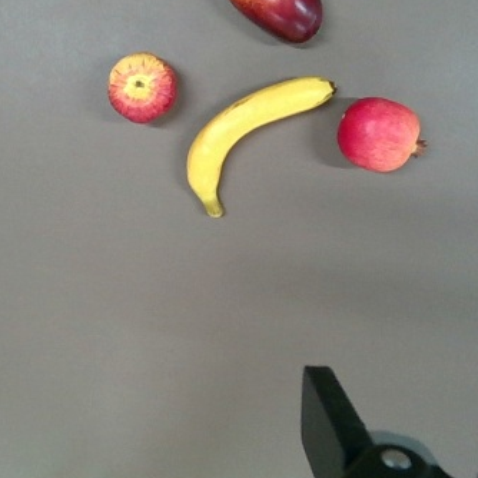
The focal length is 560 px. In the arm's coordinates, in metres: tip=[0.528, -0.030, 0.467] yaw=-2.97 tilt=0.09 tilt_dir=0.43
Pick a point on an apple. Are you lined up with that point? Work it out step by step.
Apple: at (142, 79)
Going straight down, the gripper lands at: (201, 195)
Gap right in the image ≈ -0.055 m
Gap up in the image ≈ 0.123 m
Image right, in the arm's axes = (cos(yaw), sin(yaw)) = (cos(-2.97), sin(-2.97)) = (-0.985, -0.171)
Image up, in the arm's axes = (-sin(yaw), cos(yaw)) = (0.171, -0.985)
Move = gap right · image right + gap up · image up = -0.055 · (-0.985, -0.171) + 0.123 · (0.171, -0.985) = (0.075, -0.112) m
Target = tip + move = (0.528, -0.030) + (0.075, -0.112) = (0.603, -0.142) m
Distance to move = √(0.075² + (-0.112)²) = 0.135 m
Lined up (within 0.02 m)? 0.135 ≥ 0.02, so no
